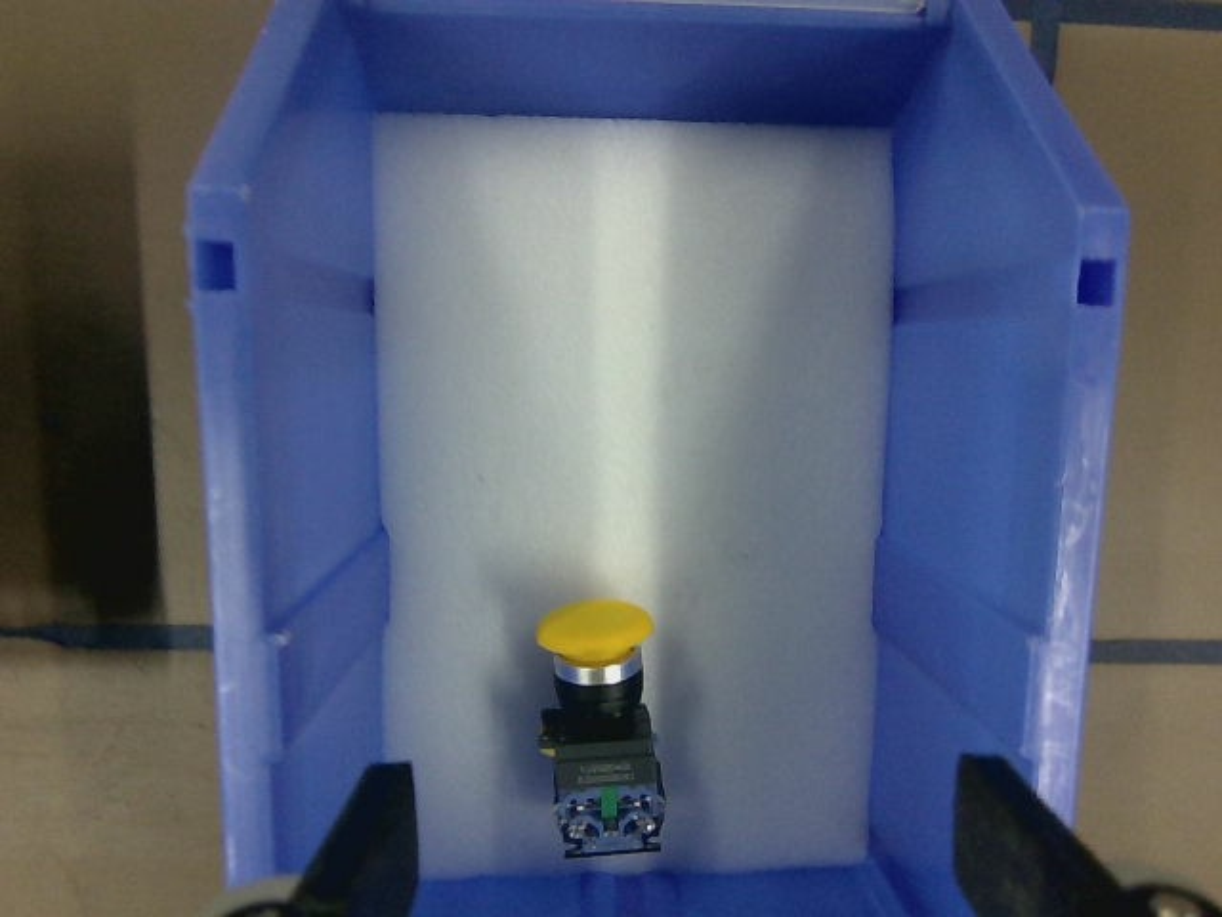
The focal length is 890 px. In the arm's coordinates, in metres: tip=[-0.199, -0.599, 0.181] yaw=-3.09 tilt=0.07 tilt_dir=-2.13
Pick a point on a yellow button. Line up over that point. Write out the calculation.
Yellow button: pixel (596, 631)
Spot straight below the gripper: (635, 611)
Offset right in the image ≈ -0.013 m
Offset up in the image ≈ -0.004 m
Image right, in the arm's axes = (cos(yaw), sin(yaw)) = (cos(-3.09), sin(-3.09)) = (-0.999, -0.052)
Image up, in the arm's axes = (-sin(yaw), cos(yaw)) = (0.052, -0.999)
Move = offset right × image right + offset up × image up = -0.013 × (-0.999, -0.052) + (-0.004) × (0.052, -0.999) = (0.013, 0.005) m
New position = tip + move = (-0.199, -0.599) + (0.013, 0.005) = (-0.186, -0.594) m
Length of the move = √(0.013² + 0.005²) = 0.014 m
Lined up already (within 0.02 m)? 0.014 < 0.02, so yes
